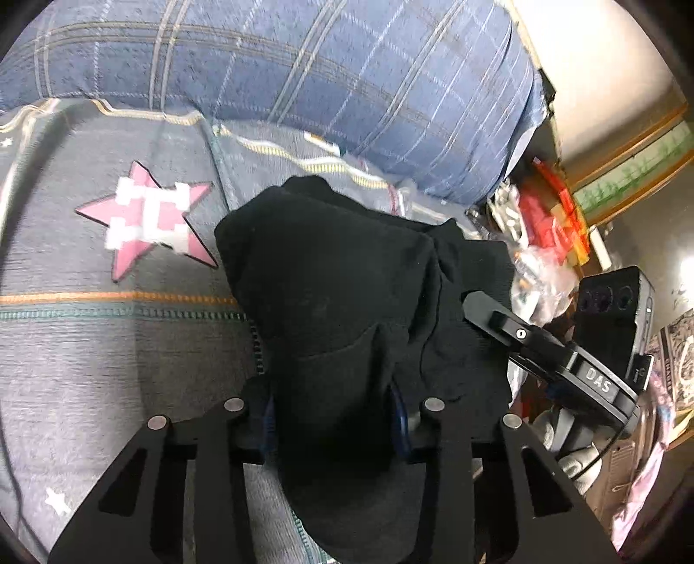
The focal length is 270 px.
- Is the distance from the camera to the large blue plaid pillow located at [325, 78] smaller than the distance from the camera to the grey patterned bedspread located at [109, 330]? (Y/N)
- N
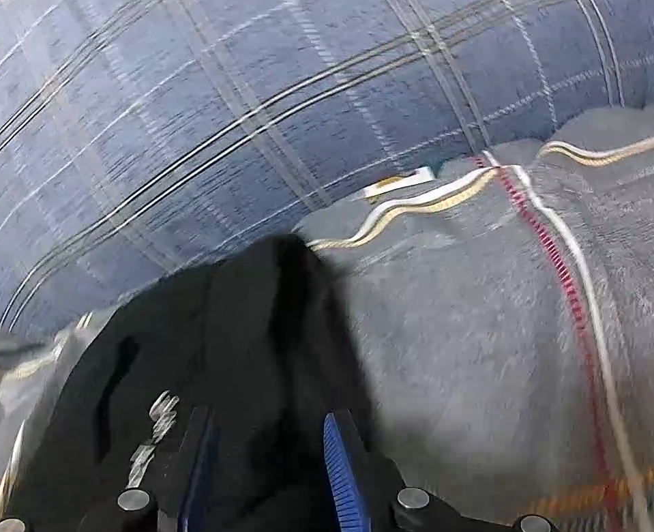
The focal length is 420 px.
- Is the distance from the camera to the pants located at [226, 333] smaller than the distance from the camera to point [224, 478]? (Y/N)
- N
